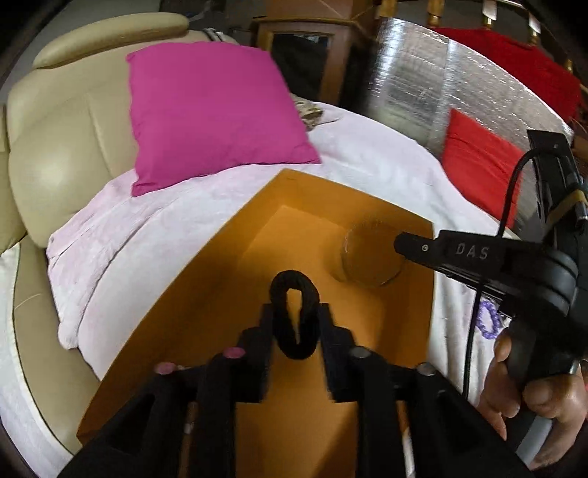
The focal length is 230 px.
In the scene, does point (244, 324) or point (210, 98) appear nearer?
point (244, 324)

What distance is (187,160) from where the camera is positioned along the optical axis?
0.328m

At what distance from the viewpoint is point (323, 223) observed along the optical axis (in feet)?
0.991

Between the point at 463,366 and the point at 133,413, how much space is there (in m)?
0.290

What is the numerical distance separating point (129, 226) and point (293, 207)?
24.6 cm

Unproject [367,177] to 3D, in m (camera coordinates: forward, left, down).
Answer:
(0.477, -0.169, -0.173)

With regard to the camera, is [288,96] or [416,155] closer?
[288,96]

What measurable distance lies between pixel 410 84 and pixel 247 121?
0.818 metres

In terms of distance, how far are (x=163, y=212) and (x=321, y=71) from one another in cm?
81.5

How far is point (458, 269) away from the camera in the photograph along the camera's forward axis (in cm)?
9.6

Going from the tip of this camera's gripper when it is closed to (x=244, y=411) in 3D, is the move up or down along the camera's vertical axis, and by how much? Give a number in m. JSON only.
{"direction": "down", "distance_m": 0.091}

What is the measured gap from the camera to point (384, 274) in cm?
25.3

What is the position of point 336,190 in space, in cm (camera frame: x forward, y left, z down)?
(26.6, -5.3, -7.6)

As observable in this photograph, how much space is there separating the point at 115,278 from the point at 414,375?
30.4 centimetres

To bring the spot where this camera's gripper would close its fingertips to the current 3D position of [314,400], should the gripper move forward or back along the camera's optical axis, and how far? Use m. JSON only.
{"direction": "forward", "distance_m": 0.026}

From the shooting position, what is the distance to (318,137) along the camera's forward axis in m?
0.543

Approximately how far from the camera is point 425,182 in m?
0.473

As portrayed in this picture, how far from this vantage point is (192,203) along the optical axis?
314 millimetres

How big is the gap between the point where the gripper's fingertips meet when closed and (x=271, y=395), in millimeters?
87

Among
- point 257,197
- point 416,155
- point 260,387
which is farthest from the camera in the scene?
point 416,155

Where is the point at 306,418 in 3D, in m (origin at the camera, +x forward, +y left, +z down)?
(0.146, -0.010, 0.133)

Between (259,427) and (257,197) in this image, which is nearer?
(259,427)

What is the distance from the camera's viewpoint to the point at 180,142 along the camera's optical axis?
0.310 m

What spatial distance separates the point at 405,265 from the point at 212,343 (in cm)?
23.8

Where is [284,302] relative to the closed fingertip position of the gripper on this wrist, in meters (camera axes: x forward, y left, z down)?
(-0.005, 0.005, -0.007)

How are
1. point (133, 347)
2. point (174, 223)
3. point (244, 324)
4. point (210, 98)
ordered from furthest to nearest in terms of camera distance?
point (210, 98), point (174, 223), point (244, 324), point (133, 347)

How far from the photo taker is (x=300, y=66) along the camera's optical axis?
695 mm
